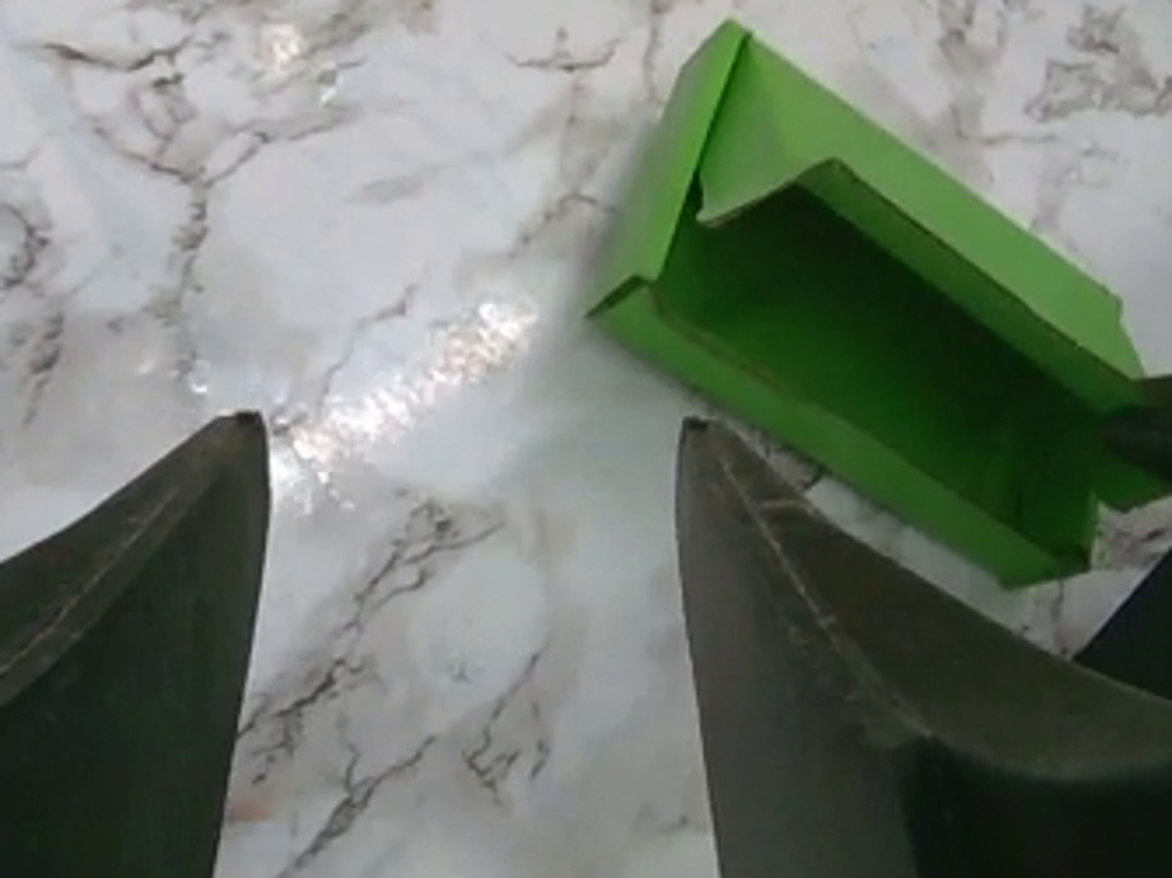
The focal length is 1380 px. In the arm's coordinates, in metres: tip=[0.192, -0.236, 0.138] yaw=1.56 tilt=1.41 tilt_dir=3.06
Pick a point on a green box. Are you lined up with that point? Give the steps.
Green box: pixel (802, 264)
Where the gripper would land, going straight down: (242, 700)
Gap right in the image ≈ 0.123 m
Gap up in the image ≈ 0.110 m
Image right, in the arm's axes = (cos(yaw), sin(yaw)) = (cos(1.56), sin(1.56)) = (0.011, 1.000)
Image up, in the arm's axes = (-sin(yaw), cos(yaw)) = (-1.000, 0.011)
Move = gap right * image right + gap up * image up = 0.123 * (0.011, 1.000) + 0.110 * (-1.000, 0.011) = (-0.109, 0.124) m
Goal = tip + move = (0.192, -0.236) + (-0.109, 0.124) = (0.083, -0.112) m
Distance to move = sqrt((-0.109)^2 + 0.124^2) = 0.165 m
Lined up (within 0.02 m)? 0.165 >= 0.02, so no
